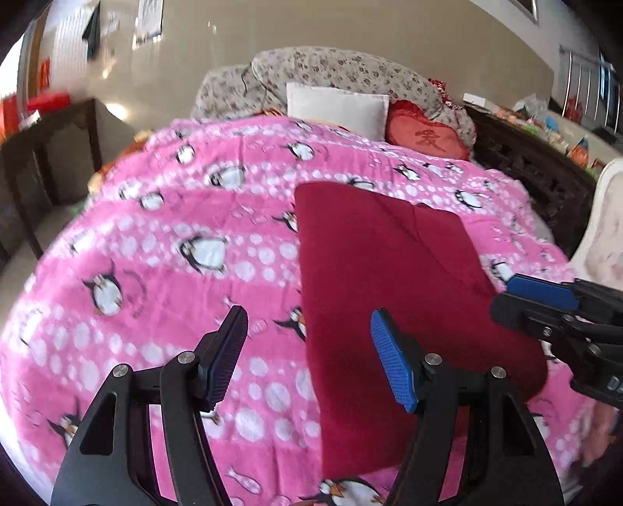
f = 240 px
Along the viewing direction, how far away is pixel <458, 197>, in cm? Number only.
33.3

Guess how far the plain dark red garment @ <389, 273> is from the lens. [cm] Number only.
17.4

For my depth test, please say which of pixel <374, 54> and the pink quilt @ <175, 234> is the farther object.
pixel <374, 54>

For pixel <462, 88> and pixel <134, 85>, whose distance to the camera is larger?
pixel <462, 88>

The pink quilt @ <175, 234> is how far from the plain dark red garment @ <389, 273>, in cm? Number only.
21.5

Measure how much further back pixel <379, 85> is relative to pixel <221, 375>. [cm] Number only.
74.1

